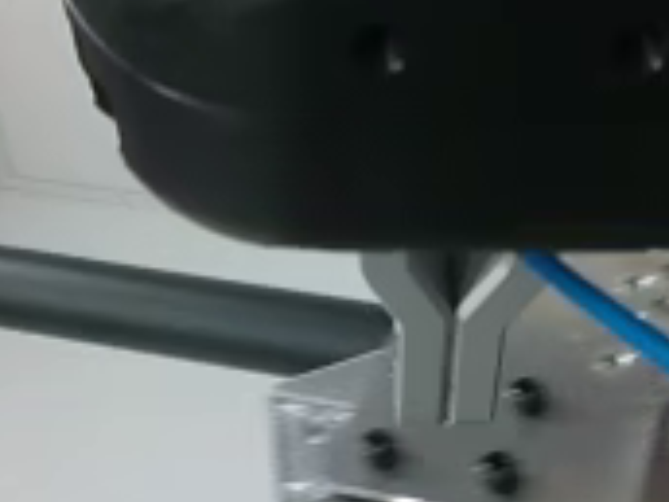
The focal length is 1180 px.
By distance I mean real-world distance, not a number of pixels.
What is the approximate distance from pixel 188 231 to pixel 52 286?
1.309m

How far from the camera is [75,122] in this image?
1771mm

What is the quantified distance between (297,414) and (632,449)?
97mm

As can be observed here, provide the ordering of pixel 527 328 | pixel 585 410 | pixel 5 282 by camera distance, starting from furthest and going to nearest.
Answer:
pixel 5 282 > pixel 527 328 > pixel 585 410

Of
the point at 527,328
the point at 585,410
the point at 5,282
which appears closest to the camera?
the point at 585,410

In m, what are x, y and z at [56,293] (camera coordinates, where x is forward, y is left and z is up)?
(0.417, 0.098, -0.015)

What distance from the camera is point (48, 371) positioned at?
1519mm

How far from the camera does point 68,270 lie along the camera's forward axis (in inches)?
16.56

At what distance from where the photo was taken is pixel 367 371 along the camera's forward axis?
32.1 cm

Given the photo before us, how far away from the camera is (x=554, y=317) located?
33.4 centimetres

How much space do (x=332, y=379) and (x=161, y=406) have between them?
1141mm

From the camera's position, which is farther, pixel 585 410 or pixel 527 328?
pixel 527 328

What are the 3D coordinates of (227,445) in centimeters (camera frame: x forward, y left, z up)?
(138.0, 12.6, -22.9)

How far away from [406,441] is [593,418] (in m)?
0.048

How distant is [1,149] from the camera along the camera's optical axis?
6.058 feet

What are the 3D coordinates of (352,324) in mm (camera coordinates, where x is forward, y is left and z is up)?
(385, -6, -24)

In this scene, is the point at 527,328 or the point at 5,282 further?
the point at 5,282

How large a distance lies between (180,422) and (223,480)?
0.404 feet

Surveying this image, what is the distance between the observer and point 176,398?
4.790 feet

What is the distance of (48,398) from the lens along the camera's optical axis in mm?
1473

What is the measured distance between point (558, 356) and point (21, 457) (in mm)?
1166

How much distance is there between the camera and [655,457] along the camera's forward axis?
0.899ft
